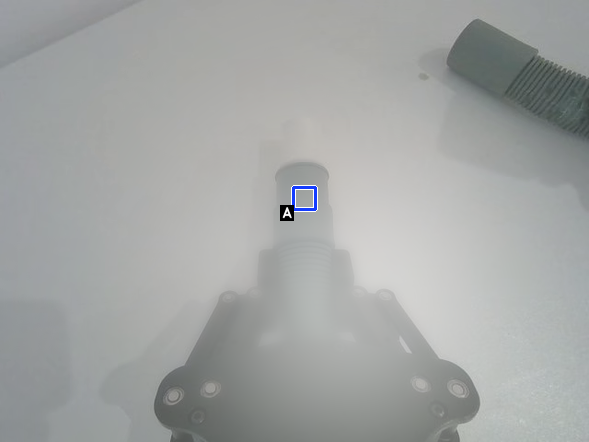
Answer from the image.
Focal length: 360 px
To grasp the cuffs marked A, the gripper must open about 2.2 cm.
